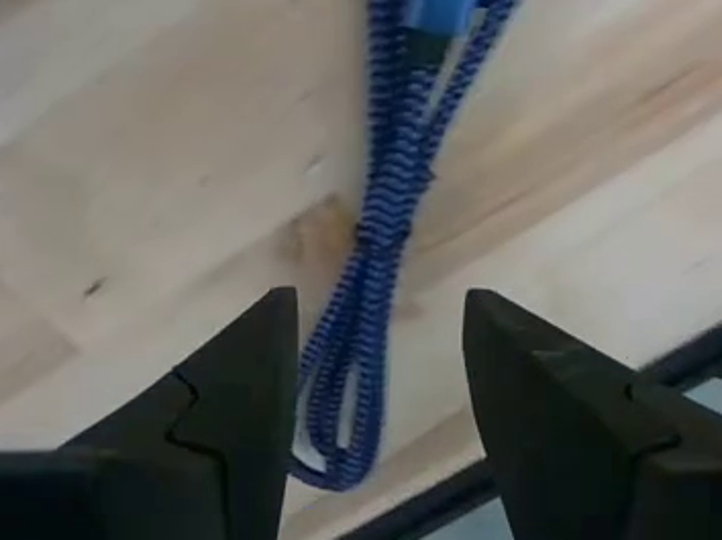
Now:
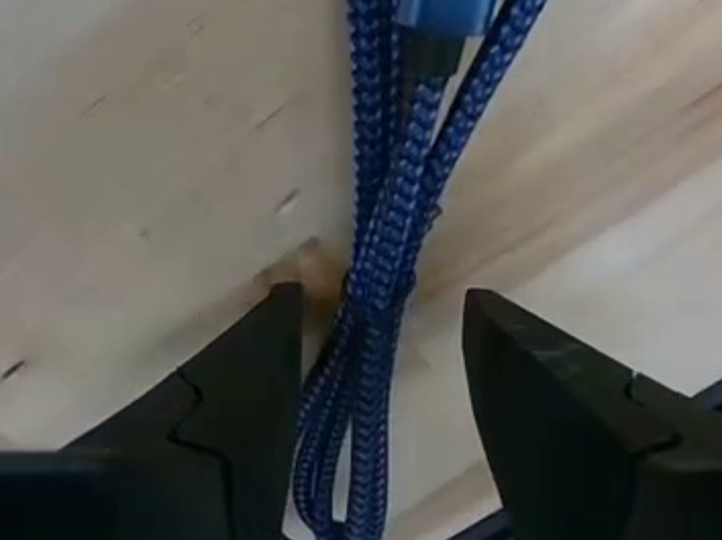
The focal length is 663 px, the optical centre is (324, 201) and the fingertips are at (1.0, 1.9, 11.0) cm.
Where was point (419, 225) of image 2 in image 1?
[414, 191]
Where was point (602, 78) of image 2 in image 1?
[564, 77]
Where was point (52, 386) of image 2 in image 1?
[120, 305]
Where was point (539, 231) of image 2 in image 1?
[515, 200]
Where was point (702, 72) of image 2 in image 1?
[646, 77]
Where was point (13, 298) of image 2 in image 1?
[100, 228]
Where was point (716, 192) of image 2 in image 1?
[659, 177]
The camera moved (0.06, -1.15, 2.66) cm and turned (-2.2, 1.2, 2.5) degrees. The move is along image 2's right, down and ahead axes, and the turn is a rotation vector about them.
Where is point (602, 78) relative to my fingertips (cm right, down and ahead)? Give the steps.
Same point in image 1: (564, 77)
Lens distortion: small
Corrected for the turn = (564, 77) rotated by (2.2, -1.2, -2.5) degrees = (544, 41)
Disparity in x = 544 - 602 = -58 px
Pixels from centre = 544 - 324 = 220 px
Depth = (focal length × move right - pixels from centre × move ahead) / disparity = (663 × 0.06 - 220 × 2.66) / (-58) = (39.78 - 585.2) / (-58) = -545.42 / (-58) = 9.4 cm
Right of the camera = (x - centre x) × depth / focal length = (602 - 324) × 9.4 / 663 = 3.9 cm
Down from the camera = (y - centre y) × depth / focal length = (78 - 201) × 9.4 / 663 = -1.7 cm
Offset = (right, down, depth) - fingertips = (3.9, -1.7, 9.4) - (1.0, 1.9, 11.0) = (2.9, -3.6, -1.6) cm
If I closed now, would that point be between the fingertips? no
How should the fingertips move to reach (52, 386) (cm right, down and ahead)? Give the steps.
Same point in image 1: (120, 305)
Lens distortion: small
Corrected for the turn = (120, 305) rotated by (2.2, -1.2, -2.5) degrees = (110, 289)
Disparity in y = 289 - 386 = -97 px
Pixels from centre = 289 - 201 = 88 px
Depth = (focal length × move down - pixels from centre × move ahead) / disparity = (663 × (-1.15) - 88 × 2.66) / (-97) = (-762.45 - 234.08) / (-97) = -996.53 / (-97) = 10.3 cm
Right of the camera = (x - centre x) × depth / focal length = (52 - 324) × 10.3 / 663 = -4.2 cm
Down from the camera = (y - centre y) × depth / focal length = (386 - 201) × 10.3 / 663 = 2.9 cm
Offset = (right, down, depth) - fingertips = (-4.2, 2.9, 10.3) - (1.0, 1.9, 11.0) = (-5.2, 1.0, -0.7) cm
If I closed now, would that point be between the fingertips? no
